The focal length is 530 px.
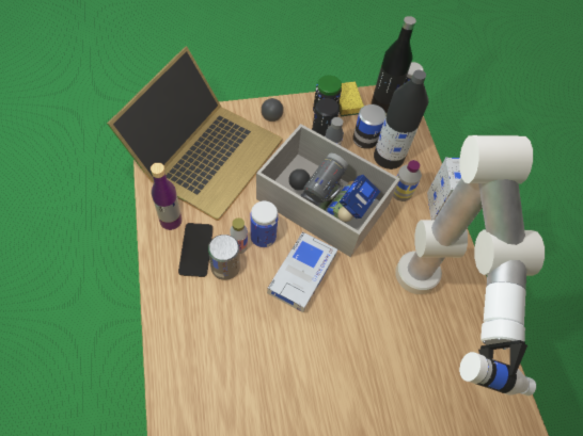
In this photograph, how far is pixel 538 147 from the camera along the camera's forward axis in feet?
7.91

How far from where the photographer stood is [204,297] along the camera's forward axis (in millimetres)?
1278

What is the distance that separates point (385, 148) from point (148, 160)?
25.17 inches

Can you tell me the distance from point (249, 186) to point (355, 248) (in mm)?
342

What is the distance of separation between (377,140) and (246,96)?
3.582 ft

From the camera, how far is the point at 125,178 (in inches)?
86.05

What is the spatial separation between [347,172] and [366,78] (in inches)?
49.58

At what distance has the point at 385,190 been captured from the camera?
4.618 feet

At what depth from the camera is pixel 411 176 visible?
1382mm

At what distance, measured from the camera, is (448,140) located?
7.882 feet

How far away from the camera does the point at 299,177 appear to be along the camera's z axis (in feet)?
4.50

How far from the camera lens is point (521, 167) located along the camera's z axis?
2.962 feet

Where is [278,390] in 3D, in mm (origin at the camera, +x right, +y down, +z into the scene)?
(-30, 390, 1176)

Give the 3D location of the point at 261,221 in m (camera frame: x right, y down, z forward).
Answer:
(-0.073, 0.008, 1.256)

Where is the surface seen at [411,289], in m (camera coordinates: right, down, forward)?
(0.292, 0.175, 1.307)

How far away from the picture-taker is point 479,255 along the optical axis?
1002mm
